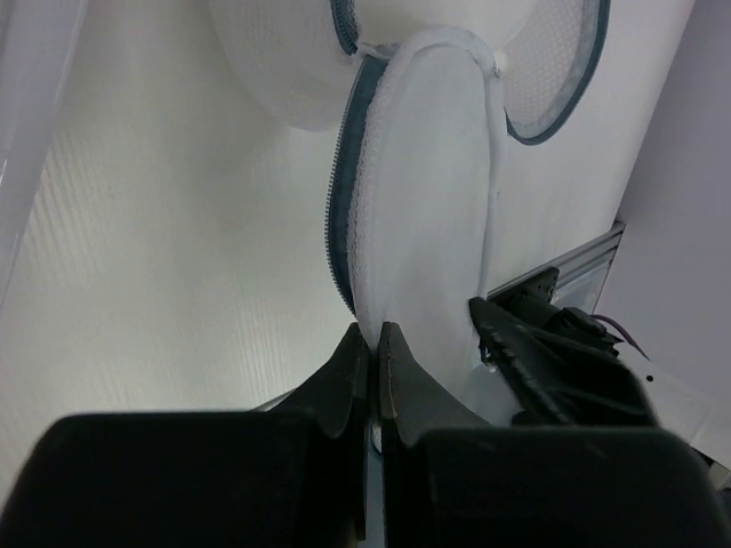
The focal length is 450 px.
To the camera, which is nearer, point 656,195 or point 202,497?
point 202,497

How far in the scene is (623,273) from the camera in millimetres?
808

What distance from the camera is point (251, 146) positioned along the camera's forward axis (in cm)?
28.5

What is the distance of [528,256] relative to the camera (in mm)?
604

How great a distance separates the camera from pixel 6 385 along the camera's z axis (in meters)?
0.26

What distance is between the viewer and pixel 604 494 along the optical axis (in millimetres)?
30

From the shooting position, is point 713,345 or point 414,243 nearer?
point 414,243

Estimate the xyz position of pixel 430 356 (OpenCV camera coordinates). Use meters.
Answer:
(0.025, 0.035, 0.190)

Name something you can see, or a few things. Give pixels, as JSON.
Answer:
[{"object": "round mesh laundry bag", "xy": [417, 171]}]

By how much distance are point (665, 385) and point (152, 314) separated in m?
0.50

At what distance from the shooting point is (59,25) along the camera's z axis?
0.659 ft

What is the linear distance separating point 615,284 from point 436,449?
91.3 centimetres

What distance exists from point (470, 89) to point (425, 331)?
0.323 ft

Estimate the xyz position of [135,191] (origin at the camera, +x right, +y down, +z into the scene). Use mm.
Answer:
(-135, -48, 254)

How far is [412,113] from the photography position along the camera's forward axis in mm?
151

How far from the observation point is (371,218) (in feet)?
0.40

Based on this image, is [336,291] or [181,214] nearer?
[181,214]

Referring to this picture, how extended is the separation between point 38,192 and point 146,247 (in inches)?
2.47
